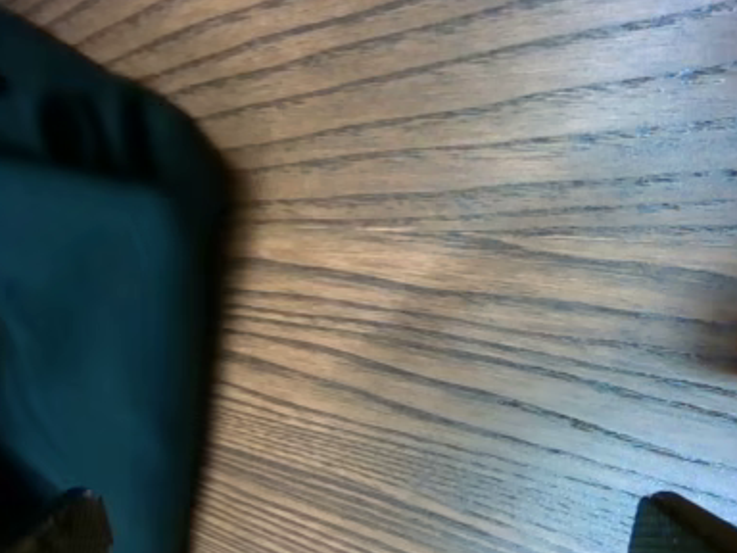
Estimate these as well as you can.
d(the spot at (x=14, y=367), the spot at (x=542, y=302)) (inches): 7.2
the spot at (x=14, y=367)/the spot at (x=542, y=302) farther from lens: spot at (x=14, y=367)
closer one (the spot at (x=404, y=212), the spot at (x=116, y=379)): spot at (x=404, y=212)
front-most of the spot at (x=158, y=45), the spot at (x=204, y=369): spot at (x=158, y=45)
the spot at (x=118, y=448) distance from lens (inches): 7.9
